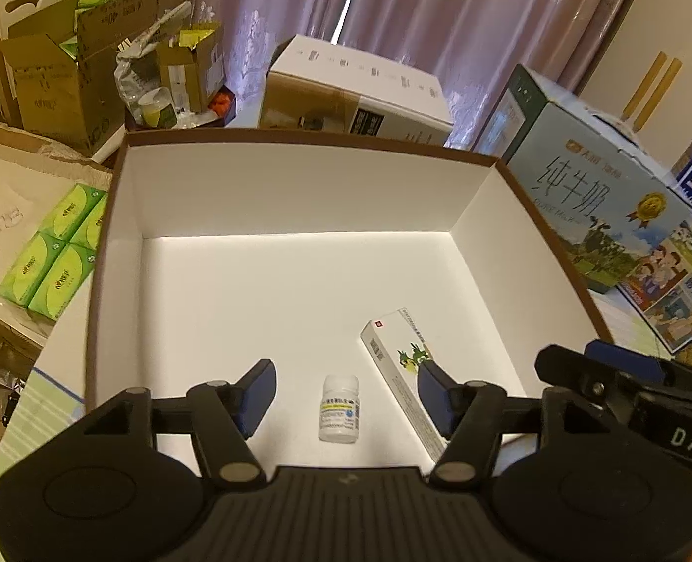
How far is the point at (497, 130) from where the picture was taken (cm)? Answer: Roughly 37.1 cm.
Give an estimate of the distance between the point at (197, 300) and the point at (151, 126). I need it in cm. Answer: Roughly 67.4 cm in a straight line.
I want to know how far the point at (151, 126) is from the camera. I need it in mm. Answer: I'd estimate 731 mm.
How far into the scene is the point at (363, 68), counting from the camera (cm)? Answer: I'd estimate 34.1 cm.
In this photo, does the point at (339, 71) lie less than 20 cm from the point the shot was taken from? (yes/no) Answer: No
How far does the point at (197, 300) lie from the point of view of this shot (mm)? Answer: About 288 mm.
